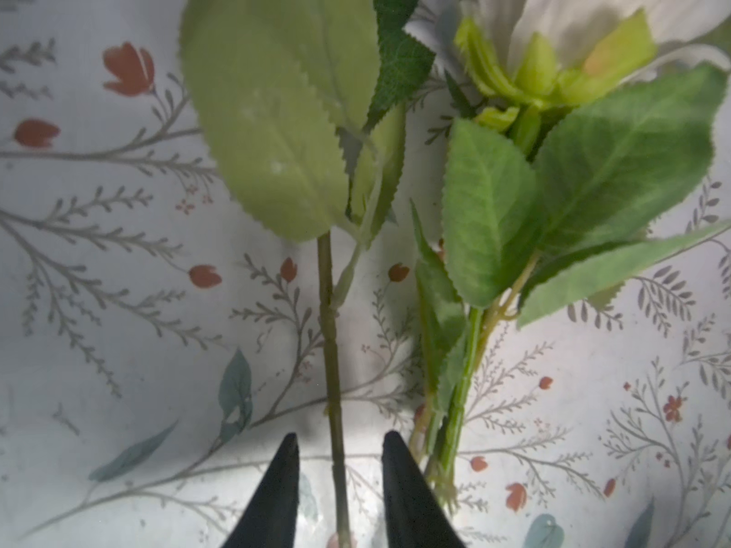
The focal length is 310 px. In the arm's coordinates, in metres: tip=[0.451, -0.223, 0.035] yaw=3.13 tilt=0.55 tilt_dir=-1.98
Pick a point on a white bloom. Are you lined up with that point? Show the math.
White bloom: pixel (589, 28)
Where the gripper would land: (325, 424)
Error right in the picture ≈ 0.057 m
Error up in the picture ≈ 0.108 m
Picture right, in the arm's axes = (cos(yaw), sin(yaw)) = (cos(3.13), sin(3.13)) = (-1.000, 0.012)
Picture up, in the arm's axes = (-sin(yaw), cos(yaw)) = (-0.012, -1.000)
Move = error right × picture right + error up × picture up = 0.057 × (-1.000, 0.012) + 0.108 × (-0.012, -1.000) = (-0.058, -0.107) m
New position = tip + move = (0.451, -0.223) + (-0.058, -0.107) = (0.393, -0.330) m
Length of the move = √((-0.058)² + (-0.107)²) = 0.122 m
Lined up (within 0.02 m)? 0.122 ≥ 0.02, so no
